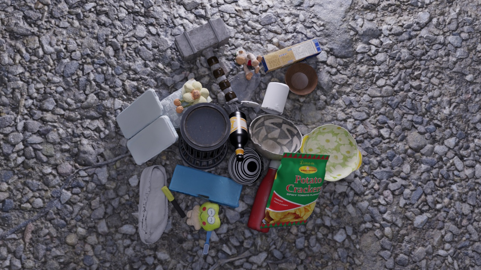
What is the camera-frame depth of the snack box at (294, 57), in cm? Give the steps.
Edge pixels: (262, 64), (319, 45)
Actual size parallel to the image plane ≈ 21.0 cm
Apparent size = √((319 − 262)² + (64 − 45)²) = 60 px
Focal length ≈ 340 px
Distance from the camera = focal length × actual size ÷ apparent size = 340 × 21.0 ÷ 60 = 119.0 cm
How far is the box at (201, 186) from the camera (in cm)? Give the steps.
Edge pixels: (172, 176), (240, 196)
Actual size parallel to the image plane ≈ 23.2 cm
Apparent size = √((240 − 172)² + (196 − 176)²) = 71 px
Distance from the camera = focal length × actual size ÷ apparent size = 340 × 23.2 ÷ 71 = 111.1 cm
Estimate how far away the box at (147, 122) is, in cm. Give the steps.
Edge pixels: (132, 102), (159, 153)
Actual size parallel to the image plane ≈ 18.1 cm
Apparent size = √((159 − 132)² + (153 − 102)²) = 58 px
Distance from the camera = focal length × actual size ÷ apparent size = 340 × 18.1 ÷ 58 = 106.1 cm
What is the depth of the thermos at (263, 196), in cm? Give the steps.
Edge pixels: (271, 160), (259, 231)
Actual size parallel to the image plane ≈ 23.8 cm
Apparent size = √((271 − 259)² + (231 − 160)²) = 72 px
Distance from the camera = focal length × actual size ÷ apparent size = 340 × 23.8 ÷ 72 = 112.4 cm
